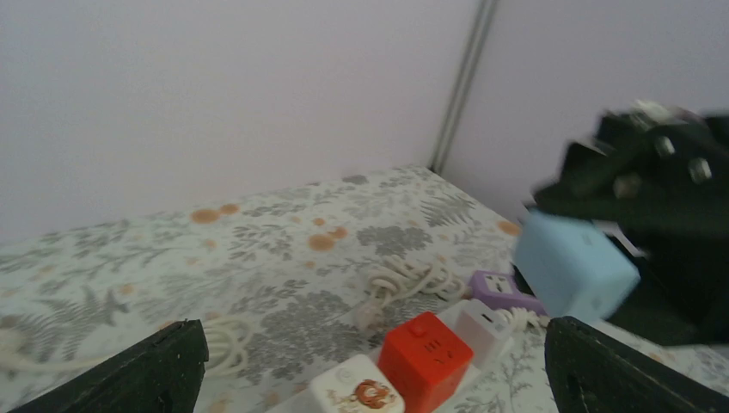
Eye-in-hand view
### If this image loads line by line from the bottom up, which of the red cube adapter seen at (426, 356) or the purple block seen at (497, 292) appears on screen first?
the red cube adapter

### Suppose we store range-from-camera for the purple block seen at (497, 292) and the red cube adapter seen at (426, 356). Which gets the minimum of the two ranges, the red cube adapter seen at (426, 356) or the purple block seen at (497, 292)?
the red cube adapter

